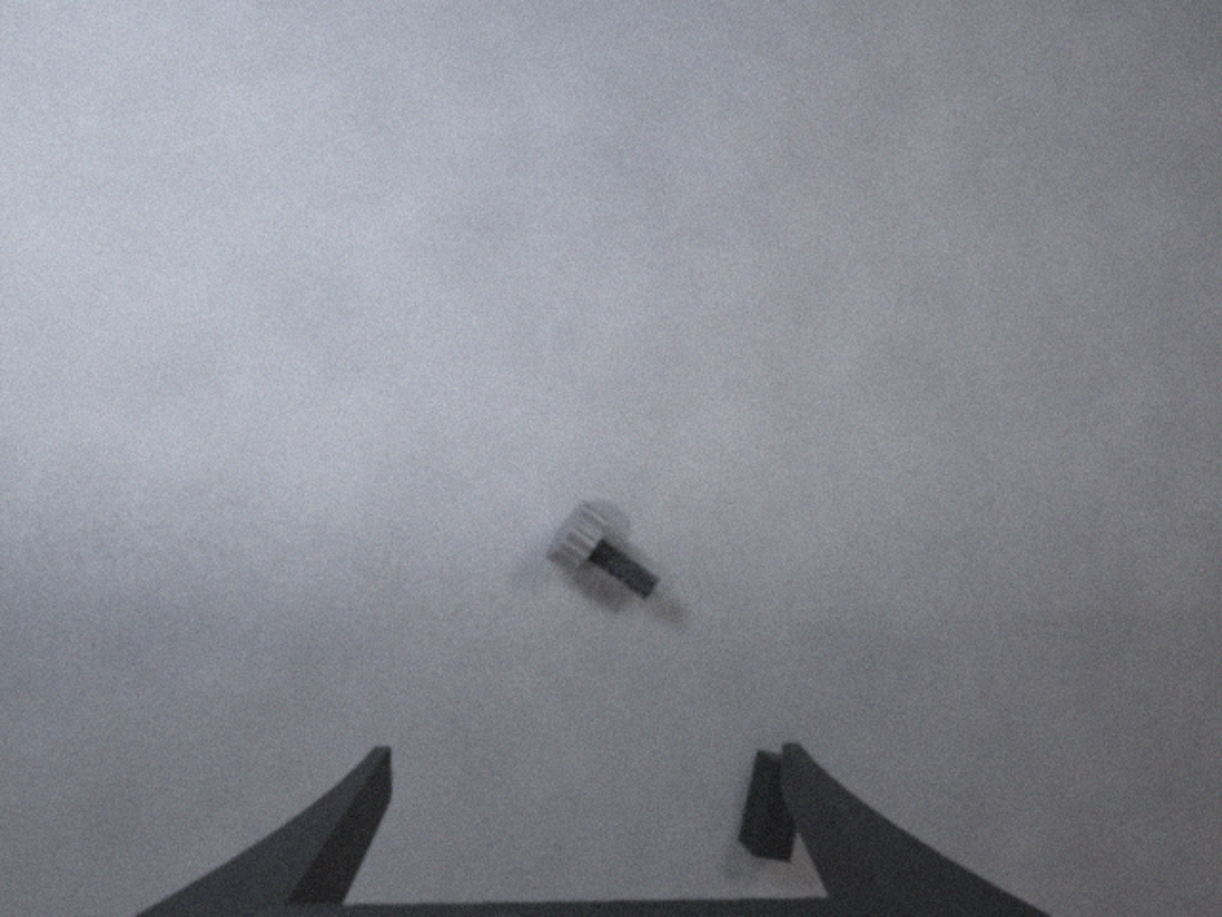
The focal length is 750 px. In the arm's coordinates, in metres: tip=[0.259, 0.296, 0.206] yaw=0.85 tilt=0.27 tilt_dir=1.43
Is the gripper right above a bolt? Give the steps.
Bolt: pixel (589, 545)
Spot straight below the gripper: (483, 619)
Offset right in the image ~ 0.053 m
Offset up in the image ~ 0.041 m
Image right, in the arm's axes = (cos(yaw), sin(yaw)) = (cos(0.85), sin(0.85)) = (0.660, 0.751)
Image up, in the arm's axes = (-sin(yaw), cos(yaw)) = (-0.751, 0.660)
Move = offset right * image right + offset up * image up = 0.053 * (0.660, 0.751) + 0.041 * (-0.751, 0.660) = (0.004, 0.067) m
Target = tip + move = (0.259, 0.296) + (0.004, 0.067) = (0.263, 0.363) m
Length of the move = sqrt(0.004**2 + 0.067**2) = 0.067 m
Lined up (within 0.02 m)? 0.067 >= 0.02, so no
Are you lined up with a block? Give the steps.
Block: pixel (766, 812)
Spot straight below the gripper: (483, 619)
Offset right in the image ~ 0.159 m
Offset up in the image ~ -0.112 m
Image right, in the arm's axes = (cos(yaw), sin(yaw)) = (cos(0.85), sin(0.85)) = (0.660, 0.751)
Image up, in the arm's axes = (-sin(yaw), cos(yaw)) = (-0.751, 0.660)
Move = offset right * image right + offset up * image up = 0.159 * (0.660, 0.751) + (-0.112) * (-0.751, 0.660) = (0.189, 0.045) m
Target = tip + move = (0.259, 0.296) + (0.189, 0.045) = (0.448, 0.341) m
Length of the move = sqrt(0.189**2 + 0.045**2) = 0.194 m
Lined up (within 0.02 m)? 0.194 >= 0.02, so no
